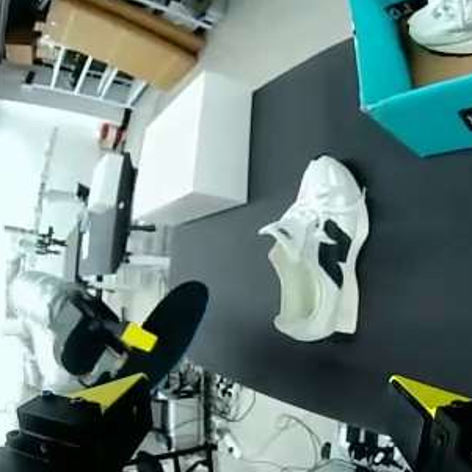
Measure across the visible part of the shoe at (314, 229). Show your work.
Physical size ≈ 26.0 cm
Endpoints: (304, 171), (332, 334)
Size in pixels = sqrt((332 - 304)^2 + (334 - 171)^2) = 165 px
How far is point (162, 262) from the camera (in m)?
2.038
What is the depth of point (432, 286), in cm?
40.8
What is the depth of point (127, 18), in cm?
238.8
